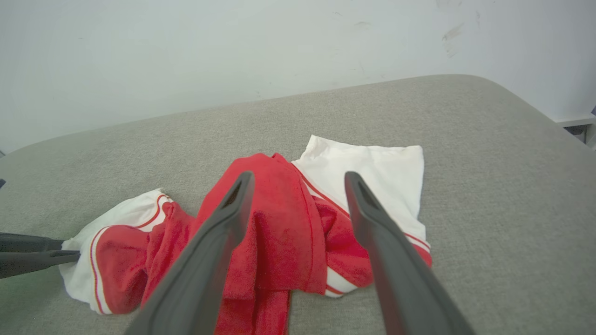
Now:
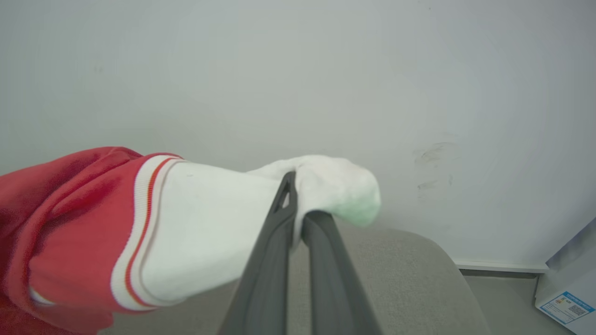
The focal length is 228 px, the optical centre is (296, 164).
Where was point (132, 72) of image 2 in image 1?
out of view
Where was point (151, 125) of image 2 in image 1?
[164, 29]
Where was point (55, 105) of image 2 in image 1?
[70, 35]
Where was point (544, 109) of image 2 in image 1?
out of view
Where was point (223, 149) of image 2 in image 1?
[240, 39]
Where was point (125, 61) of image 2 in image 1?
out of view
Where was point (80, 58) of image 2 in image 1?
out of view
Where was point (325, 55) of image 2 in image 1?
out of view
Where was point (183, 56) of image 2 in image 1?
out of view
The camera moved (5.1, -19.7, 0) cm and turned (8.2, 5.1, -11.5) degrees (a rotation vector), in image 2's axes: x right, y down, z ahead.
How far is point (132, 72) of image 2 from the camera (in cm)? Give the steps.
Same point in image 1: out of view, so can't triangulate
Depth by eye ≈ 44.9 cm
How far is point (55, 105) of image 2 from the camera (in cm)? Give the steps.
Same point in image 1: (70, 35)
Lens distortion: too large to triangulate
Depth by eye ≈ 49.7 cm
